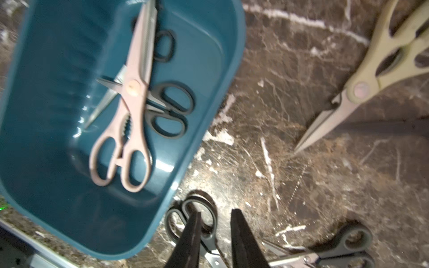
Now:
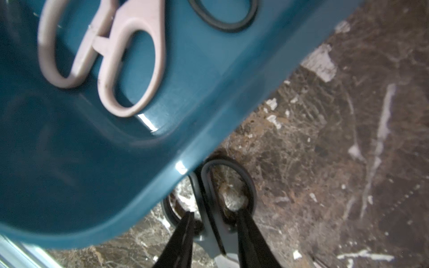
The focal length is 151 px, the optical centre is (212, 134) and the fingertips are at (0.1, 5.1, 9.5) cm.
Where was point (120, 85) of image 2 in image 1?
[131, 175]
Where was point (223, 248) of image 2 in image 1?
[207, 248]
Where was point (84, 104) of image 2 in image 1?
[115, 190]
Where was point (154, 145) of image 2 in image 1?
[156, 200]
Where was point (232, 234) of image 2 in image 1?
[208, 238]
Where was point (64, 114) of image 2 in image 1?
[107, 199]
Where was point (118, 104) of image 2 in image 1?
[133, 185]
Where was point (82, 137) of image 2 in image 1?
[118, 209]
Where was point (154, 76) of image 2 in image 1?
[147, 168]
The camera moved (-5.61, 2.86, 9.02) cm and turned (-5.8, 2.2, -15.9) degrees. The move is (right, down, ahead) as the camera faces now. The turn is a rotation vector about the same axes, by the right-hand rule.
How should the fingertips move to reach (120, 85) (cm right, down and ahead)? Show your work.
Match in image 1: (131, 175)
Lens distortion: small, but non-square pixels can throw off triangulation
Depth: about 9.8 cm
Right of the camera: about -6.0 cm
Down from the camera: about -2.9 cm
From the fingertips = (right, down, depth) - fingertips = (-6.0, -2.9, 9.8) - (0.1, 5.1, 9.5) = (-6.1, -8.0, 0.3) cm
Between the fingers? no
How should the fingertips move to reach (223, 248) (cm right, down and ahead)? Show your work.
Match in image 1: (207, 248)
Lens distortion: small
With the camera's turn undone = (207, 248) rotated by (5.8, -2.2, 15.9) degrees = (175, 220)
Disparity in x = 175 - 223 = -48 px
Pixels from centre = 175 - 212 = -37 px
Depth = (focal length * move right - pixels from centre * move ahead) / disparity = (151 * (-5.61) - (-37) * 9.02) / (-48) = (-847.11 - (-333.74)) / (-48) = -513.37 / (-48) = 10.7 cm
Right of the camera: about 0.8 cm
Down from the camera: about 7.6 cm
From the fingertips = (right, down, depth) - fingertips = (0.8, 7.6, 10.7) - (0.1, 5.1, 9.5) = (0.7, 2.5, 1.2) cm
Between the fingers? no
